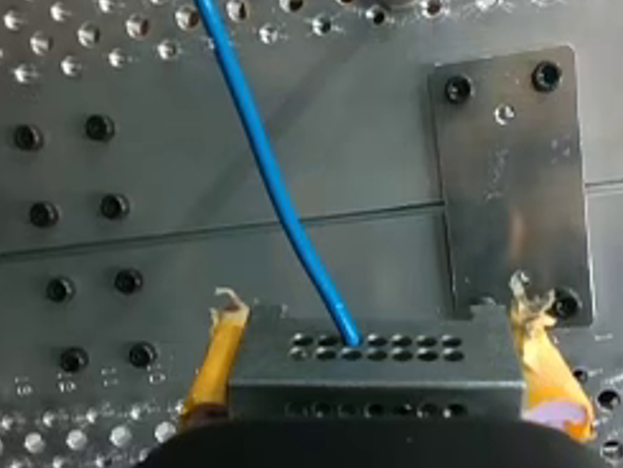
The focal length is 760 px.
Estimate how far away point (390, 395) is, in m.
0.106
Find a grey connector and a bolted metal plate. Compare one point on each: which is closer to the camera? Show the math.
Grey connector: pixel (372, 385), depth ≈ 10.6 cm
Bolted metal plate: pixel (512, 186), depth ≈ 28.9 cm
Comparison: 10.6 < 28.9
Closer: grey connector
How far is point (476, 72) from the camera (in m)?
0.283
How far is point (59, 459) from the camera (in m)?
0.333
